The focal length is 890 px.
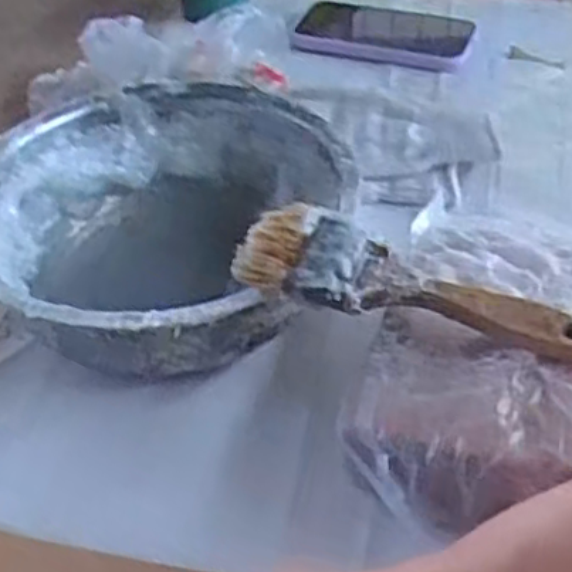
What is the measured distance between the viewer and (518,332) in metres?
0.40

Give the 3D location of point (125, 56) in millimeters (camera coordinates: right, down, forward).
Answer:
(-124, -177, 683)

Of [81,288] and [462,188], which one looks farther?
[462,188]

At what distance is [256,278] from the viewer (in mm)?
414

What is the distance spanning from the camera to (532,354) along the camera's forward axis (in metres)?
0.40

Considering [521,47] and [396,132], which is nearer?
[396,132]

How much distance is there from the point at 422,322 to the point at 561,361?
0.07 meters

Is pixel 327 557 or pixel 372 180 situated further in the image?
pixel 372 180

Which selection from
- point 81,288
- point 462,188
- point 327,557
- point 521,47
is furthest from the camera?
point 521,47

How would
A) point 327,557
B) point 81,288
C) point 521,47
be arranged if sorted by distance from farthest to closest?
point 521,47 > point 81,288 > point 327,557

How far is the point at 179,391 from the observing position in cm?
46.3

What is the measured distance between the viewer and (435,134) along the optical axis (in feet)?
2.02

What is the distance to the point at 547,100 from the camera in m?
0.68

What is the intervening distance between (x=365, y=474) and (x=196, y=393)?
0.11 meters

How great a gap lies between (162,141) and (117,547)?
0.895 ft

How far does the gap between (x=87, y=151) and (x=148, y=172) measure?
4.2 centimetres

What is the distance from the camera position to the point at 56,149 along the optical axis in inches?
22.01

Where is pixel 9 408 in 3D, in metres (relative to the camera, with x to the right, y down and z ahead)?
(-0.144, 0.063, 0.462)

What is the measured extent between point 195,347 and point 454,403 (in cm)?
13.6

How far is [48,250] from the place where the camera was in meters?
0.55

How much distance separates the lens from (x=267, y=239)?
0.42m

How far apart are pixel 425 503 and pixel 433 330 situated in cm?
8.1

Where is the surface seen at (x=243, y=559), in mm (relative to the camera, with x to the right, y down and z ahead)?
(-20, 126, 412)
